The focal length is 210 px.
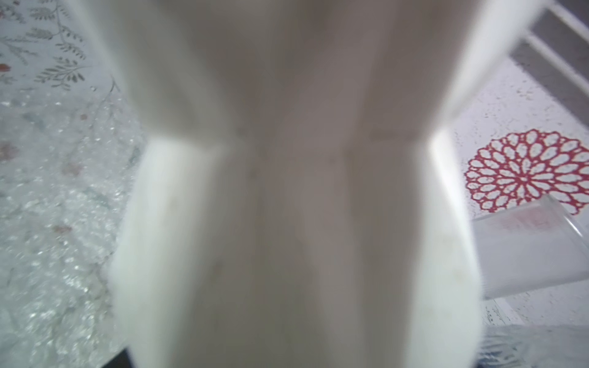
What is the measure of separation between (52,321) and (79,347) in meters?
0.025

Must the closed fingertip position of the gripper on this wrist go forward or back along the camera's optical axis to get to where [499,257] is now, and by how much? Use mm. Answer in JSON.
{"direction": "forward", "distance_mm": 102}

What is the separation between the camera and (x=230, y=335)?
0.076m

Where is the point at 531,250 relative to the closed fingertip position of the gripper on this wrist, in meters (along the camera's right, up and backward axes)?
(0.209, -0.006, -0.084)

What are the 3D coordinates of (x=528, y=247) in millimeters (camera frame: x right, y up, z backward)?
(208, -55, -181)

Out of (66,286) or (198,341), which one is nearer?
(198,341)

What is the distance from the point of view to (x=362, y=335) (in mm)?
67

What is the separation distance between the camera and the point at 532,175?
0.383 metres

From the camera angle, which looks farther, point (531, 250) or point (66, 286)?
point (531, 250)

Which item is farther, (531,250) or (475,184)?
(475,184)

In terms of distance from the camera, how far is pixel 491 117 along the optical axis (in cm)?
40.0

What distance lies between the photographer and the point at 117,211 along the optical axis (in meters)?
0.193

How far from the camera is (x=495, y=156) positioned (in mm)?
410

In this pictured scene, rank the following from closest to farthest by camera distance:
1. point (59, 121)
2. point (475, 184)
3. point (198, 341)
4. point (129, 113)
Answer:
point (198, 341) → point (59, 121) → point (129, 113) → point (475, 184)

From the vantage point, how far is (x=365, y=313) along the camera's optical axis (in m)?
0.068

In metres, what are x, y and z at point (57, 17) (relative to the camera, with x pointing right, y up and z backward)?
(-0.306, 0.199, -0.267)

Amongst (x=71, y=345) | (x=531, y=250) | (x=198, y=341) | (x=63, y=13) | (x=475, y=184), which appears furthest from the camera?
(x=475, y=184)

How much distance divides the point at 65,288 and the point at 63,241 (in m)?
0.035

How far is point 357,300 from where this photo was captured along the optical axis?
0.069m

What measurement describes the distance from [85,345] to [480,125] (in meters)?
0.628

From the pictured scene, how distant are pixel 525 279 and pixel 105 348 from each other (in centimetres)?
35.2

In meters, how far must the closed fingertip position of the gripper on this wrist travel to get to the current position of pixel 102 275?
0.172

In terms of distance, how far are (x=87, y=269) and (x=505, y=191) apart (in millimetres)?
646

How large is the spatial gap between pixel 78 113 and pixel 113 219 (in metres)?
0.124

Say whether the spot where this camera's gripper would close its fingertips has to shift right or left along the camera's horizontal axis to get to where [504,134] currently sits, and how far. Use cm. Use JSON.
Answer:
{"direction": "right", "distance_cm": 40.8}

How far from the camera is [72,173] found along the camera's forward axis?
0.191m

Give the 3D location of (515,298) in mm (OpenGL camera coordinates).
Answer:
(484, -238, -444)
